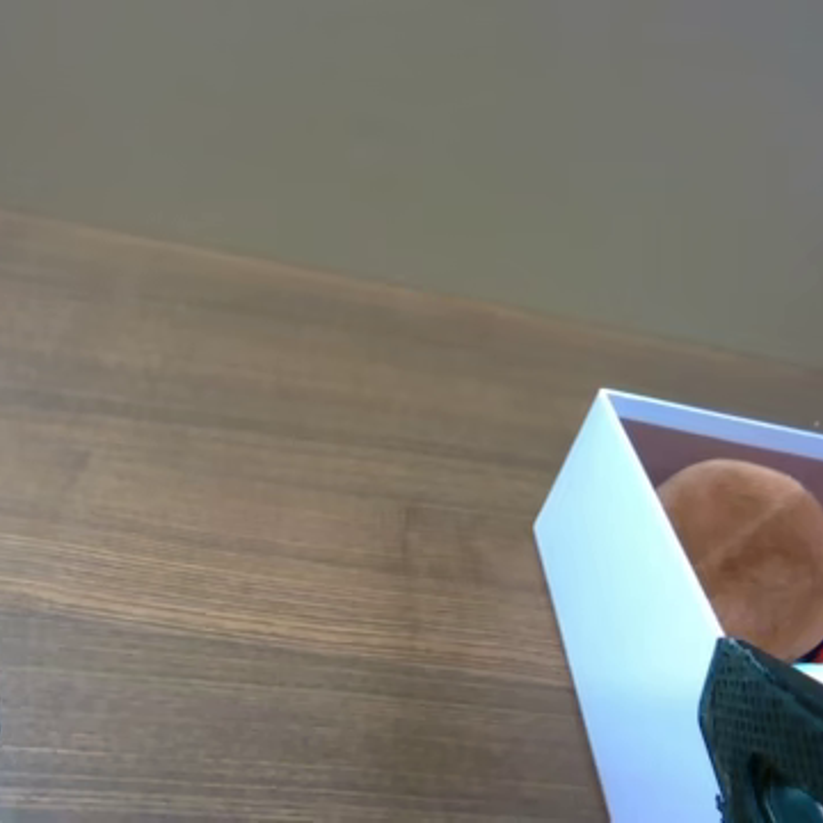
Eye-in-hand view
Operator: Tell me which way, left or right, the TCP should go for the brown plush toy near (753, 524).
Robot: right
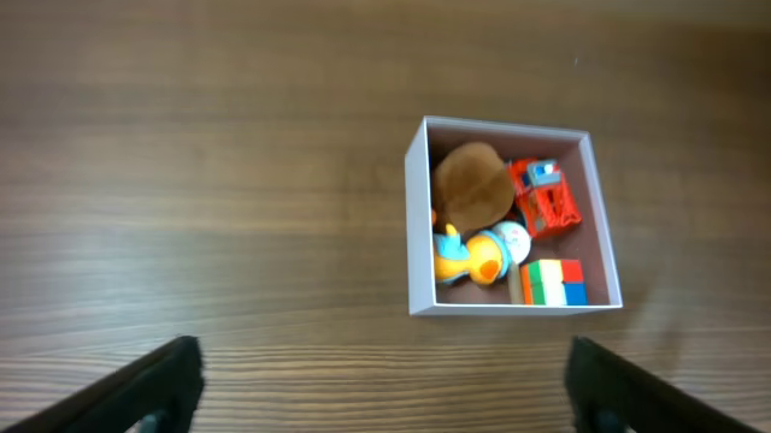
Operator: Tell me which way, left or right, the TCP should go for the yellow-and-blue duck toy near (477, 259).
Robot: right
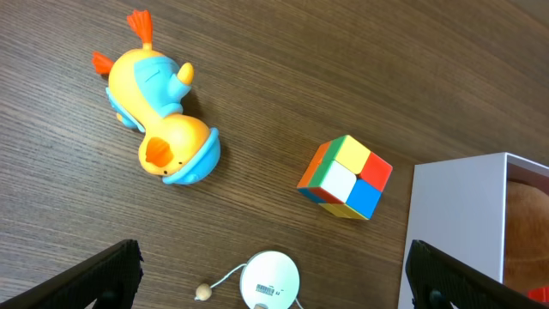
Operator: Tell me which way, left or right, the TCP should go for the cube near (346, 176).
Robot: right
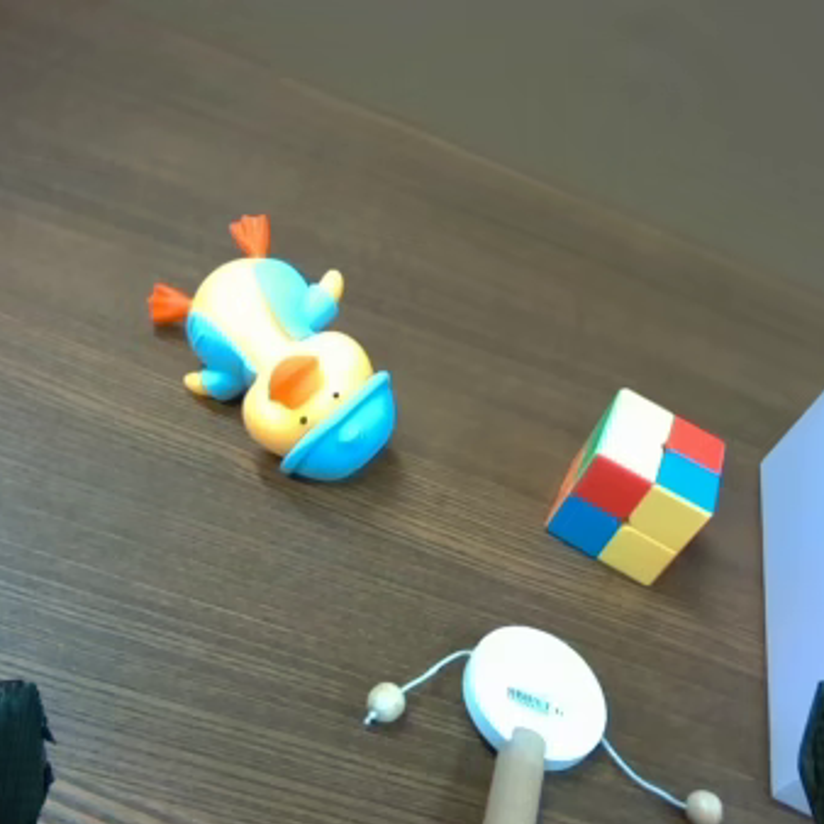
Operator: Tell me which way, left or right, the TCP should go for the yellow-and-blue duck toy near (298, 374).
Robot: left
